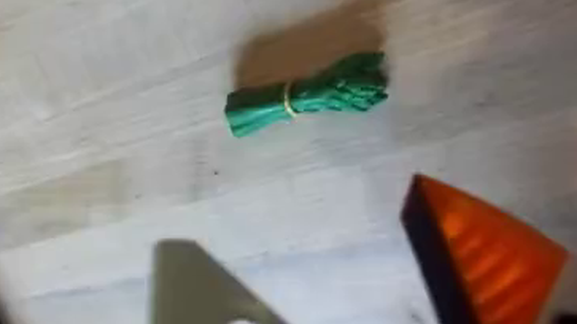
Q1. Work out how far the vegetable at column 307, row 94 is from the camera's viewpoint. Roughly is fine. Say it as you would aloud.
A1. three hundred fifty-one millimetres

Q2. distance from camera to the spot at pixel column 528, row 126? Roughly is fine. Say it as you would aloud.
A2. three hundred forty-seven millimetres

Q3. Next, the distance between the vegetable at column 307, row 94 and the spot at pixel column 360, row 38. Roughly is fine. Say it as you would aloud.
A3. forty-eight millimetres

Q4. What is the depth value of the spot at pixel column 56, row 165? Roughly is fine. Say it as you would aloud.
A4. four hundred thirty-seven millimetres

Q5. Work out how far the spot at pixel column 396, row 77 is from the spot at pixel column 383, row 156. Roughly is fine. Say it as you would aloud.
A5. forty-eight millimetres

